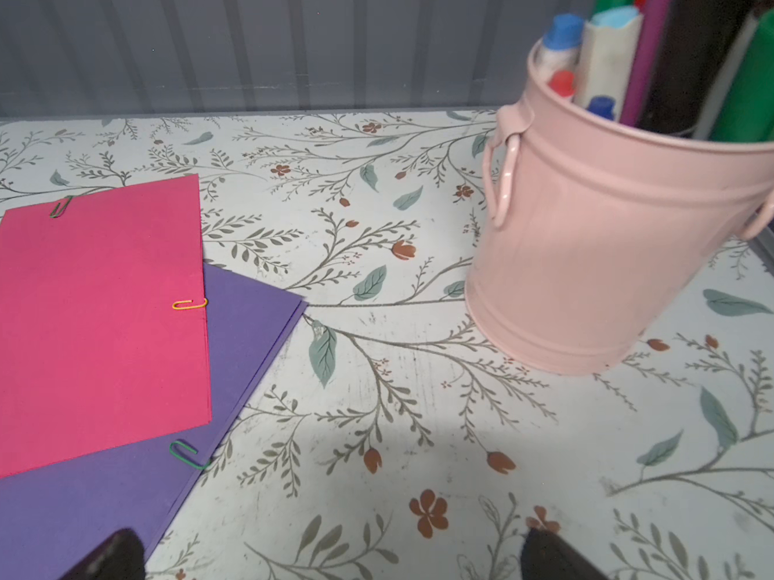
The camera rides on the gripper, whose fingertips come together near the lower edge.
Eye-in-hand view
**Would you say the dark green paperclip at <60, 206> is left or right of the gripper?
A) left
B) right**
A

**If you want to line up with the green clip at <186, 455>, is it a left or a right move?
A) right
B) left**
B

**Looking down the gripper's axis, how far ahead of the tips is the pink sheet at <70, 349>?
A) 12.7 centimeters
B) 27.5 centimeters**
A

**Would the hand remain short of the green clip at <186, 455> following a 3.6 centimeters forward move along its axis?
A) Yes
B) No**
A

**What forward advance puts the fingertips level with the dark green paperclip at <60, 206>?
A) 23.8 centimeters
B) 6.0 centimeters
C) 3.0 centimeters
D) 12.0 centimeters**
A

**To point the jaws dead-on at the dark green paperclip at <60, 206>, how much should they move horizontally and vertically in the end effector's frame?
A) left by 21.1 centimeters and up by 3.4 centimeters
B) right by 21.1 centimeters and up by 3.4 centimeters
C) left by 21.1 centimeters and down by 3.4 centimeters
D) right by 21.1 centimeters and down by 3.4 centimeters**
A

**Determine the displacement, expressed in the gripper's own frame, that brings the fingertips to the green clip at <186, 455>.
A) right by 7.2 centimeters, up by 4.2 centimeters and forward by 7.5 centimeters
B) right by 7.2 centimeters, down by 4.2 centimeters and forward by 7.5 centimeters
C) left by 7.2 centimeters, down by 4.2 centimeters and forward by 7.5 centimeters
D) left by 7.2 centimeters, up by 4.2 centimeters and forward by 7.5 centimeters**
C

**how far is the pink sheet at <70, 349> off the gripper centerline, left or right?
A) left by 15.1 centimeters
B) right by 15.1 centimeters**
A

